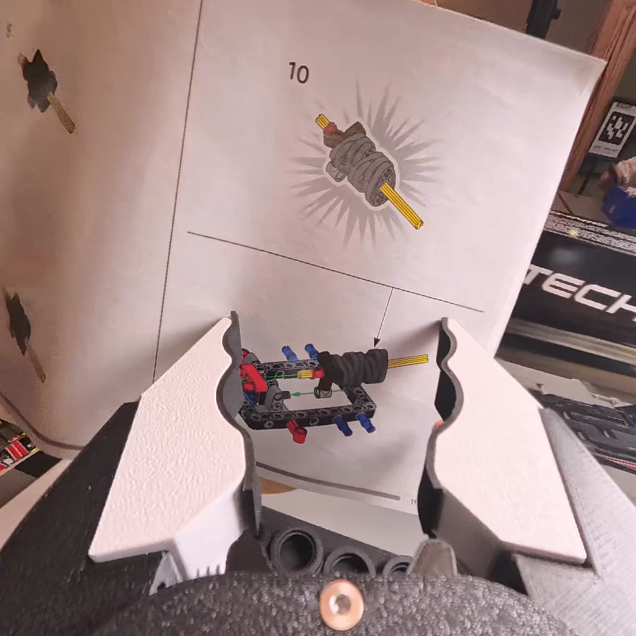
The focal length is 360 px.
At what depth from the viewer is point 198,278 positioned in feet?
0.49

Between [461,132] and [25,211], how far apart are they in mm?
179

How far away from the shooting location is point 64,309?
164 mm

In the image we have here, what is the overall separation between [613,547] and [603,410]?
220 millimetres

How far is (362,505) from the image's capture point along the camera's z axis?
32.5 centimetres

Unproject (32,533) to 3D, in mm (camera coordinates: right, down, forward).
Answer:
(-48, 37, 62)

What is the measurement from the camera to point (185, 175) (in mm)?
144

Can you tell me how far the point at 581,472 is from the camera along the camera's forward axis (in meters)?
0.07

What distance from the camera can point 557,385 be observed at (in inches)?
9.25

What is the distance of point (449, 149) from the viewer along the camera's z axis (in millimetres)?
124

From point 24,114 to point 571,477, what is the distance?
22.6cm

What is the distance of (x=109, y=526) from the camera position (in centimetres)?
6.2

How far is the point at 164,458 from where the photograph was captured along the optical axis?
0.247ft

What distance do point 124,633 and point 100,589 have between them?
0.01 meters

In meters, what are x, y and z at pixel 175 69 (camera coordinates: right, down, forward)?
(-0.049, -0.085, 0.140)

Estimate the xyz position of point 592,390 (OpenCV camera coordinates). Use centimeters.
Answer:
(18.0, 4.8, 22.2)
